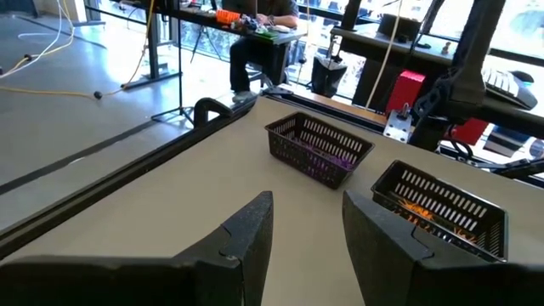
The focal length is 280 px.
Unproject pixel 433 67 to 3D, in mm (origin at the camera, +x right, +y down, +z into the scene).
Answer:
(509, -283, 876)

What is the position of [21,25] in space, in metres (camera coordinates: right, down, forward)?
(-3.354, -1.722, 3.628)

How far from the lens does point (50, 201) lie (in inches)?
54.82

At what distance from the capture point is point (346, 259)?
322 mm

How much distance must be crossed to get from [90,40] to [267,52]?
2778 millimetres

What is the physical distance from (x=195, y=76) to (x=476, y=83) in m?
2.985

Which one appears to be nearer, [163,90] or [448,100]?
[448,100]

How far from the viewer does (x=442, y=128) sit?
0.533 m

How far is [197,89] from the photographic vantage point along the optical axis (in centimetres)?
278.3

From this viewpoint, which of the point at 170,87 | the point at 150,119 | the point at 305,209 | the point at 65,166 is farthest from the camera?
the point at 170,87

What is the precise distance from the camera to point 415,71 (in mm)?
909

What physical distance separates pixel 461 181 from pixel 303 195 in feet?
1.062

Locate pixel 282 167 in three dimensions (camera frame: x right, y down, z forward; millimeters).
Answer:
(14, 20, 454)

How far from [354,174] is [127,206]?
1.131 ft

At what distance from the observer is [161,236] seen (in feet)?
1.000

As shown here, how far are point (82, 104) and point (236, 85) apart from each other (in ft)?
4.388

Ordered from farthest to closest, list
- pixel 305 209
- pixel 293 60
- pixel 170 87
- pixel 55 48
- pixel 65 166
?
1. pixel 55 48
2. pixel 170 87
3. pixel 293 60
4. pixel 65 166
5. pixel 305 209

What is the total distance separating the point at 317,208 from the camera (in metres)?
0.387

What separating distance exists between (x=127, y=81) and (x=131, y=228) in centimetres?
291.7

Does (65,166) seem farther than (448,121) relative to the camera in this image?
Yes

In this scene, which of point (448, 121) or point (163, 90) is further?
point (163, 90)

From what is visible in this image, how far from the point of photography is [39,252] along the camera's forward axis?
0.875ft

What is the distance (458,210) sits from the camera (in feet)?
1.276
